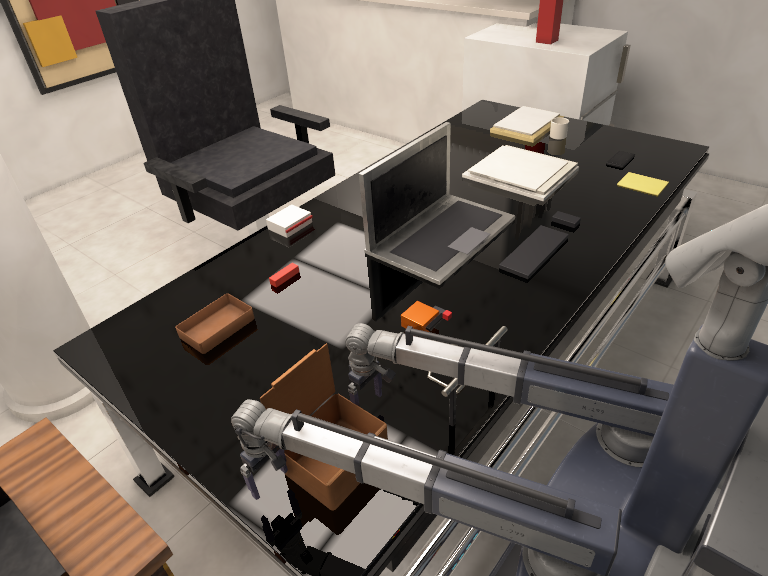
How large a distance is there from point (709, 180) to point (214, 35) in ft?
11.375

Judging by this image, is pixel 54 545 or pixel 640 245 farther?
pixel 640 245

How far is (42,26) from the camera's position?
13.183 feet

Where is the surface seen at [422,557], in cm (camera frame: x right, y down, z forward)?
(10.7, 75.0, 155.6)

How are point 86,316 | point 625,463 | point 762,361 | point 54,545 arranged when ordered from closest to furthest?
point 762,361, point 625,463, point 54,545, point 86,316

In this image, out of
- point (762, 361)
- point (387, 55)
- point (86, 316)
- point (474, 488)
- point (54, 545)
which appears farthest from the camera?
point (387, 55)

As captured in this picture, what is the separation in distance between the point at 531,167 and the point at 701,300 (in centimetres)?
127.7

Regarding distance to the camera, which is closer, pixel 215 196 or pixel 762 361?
pixel 762 361

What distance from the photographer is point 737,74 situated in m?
3.678

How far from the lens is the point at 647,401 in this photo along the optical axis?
113.0 centimetres

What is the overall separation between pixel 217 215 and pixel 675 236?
2.399m

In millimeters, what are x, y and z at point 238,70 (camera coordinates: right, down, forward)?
(-826, -1235, 3175)

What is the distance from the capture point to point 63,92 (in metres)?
4.353

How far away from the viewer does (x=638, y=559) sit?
1.035m

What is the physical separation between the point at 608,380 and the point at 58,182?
4731mm

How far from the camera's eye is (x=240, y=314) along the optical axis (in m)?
1.947

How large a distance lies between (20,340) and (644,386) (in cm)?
241.1

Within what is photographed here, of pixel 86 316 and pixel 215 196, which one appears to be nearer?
pixel 215 196

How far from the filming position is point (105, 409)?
6.497 ft

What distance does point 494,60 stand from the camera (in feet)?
11.404

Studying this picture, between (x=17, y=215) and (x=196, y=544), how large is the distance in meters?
1.462

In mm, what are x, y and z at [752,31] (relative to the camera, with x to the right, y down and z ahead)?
(2314, -1611, 3511)

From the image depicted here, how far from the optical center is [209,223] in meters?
3.970
